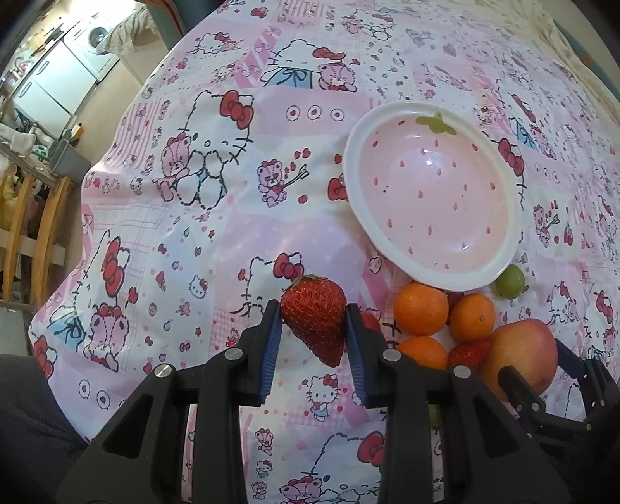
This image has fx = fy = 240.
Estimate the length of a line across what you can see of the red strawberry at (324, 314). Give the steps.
True size ≈ 3.1 cm
Opposite edges: (300, 339), (344, 295)
Size in the image = √((344 - 300)² + (339 - 295)²) = 62 px
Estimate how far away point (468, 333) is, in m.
0.154
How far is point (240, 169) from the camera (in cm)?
21.1
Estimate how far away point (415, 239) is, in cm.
20.0
